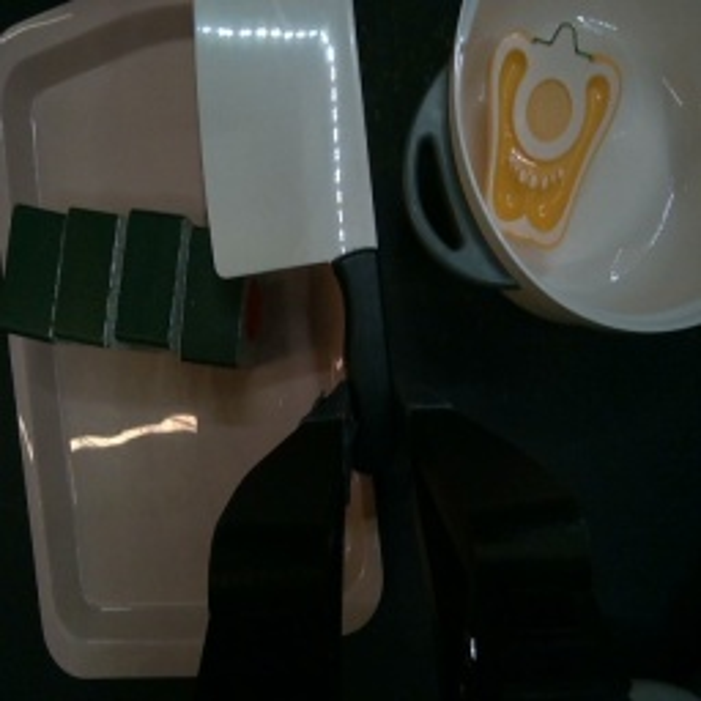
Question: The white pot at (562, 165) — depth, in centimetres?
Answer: 16.3

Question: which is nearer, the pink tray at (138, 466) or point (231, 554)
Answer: point (231, 554)

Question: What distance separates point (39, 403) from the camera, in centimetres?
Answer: 19.0

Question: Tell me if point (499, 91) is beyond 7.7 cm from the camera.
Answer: Yes.

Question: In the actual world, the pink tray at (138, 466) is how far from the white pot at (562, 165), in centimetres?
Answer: 20.1

